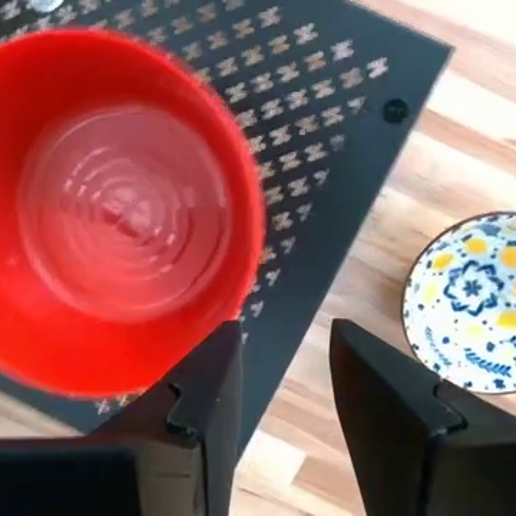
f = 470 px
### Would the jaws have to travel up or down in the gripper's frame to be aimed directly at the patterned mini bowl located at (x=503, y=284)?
down

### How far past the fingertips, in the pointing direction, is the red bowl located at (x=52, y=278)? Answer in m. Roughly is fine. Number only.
0.05

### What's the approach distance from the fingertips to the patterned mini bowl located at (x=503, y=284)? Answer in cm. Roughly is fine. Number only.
21

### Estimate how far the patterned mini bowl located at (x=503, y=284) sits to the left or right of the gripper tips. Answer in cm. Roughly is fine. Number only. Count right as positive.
18

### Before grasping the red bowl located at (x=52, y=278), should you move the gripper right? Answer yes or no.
No.

